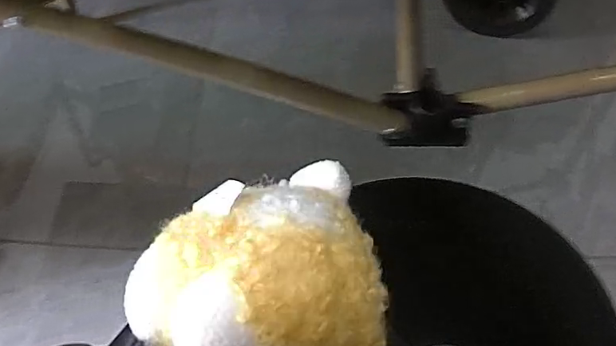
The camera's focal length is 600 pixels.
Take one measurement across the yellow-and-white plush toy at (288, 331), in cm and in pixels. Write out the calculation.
Real span ~ 5.0 cm
Edge pixels: (130, 330), (387, 333)
Span in pixels = sqrt((387 - 130)**2 + (333 - 330)**2) = 257 px
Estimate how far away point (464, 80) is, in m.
0.736
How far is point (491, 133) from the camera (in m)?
0.684
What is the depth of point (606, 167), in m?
0.648
